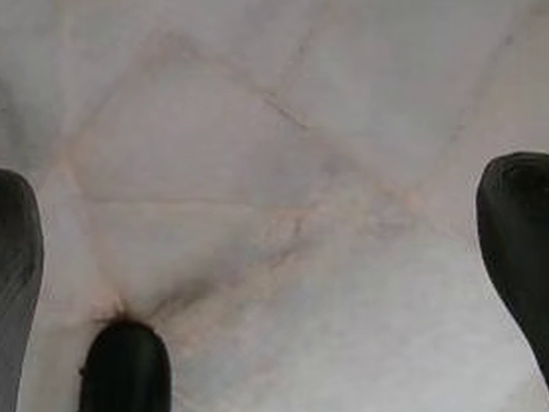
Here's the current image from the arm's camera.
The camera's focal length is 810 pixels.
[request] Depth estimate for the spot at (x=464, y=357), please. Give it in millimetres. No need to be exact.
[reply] 689
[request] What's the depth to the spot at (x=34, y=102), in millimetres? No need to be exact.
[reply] 666
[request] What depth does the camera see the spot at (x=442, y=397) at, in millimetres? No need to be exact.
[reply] 685
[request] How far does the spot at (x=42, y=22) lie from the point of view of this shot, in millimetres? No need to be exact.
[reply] 672
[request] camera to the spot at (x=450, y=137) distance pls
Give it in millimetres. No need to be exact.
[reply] 702
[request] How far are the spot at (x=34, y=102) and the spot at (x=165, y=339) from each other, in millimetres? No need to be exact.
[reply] 229
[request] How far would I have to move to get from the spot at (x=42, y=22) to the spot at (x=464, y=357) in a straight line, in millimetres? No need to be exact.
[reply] 453
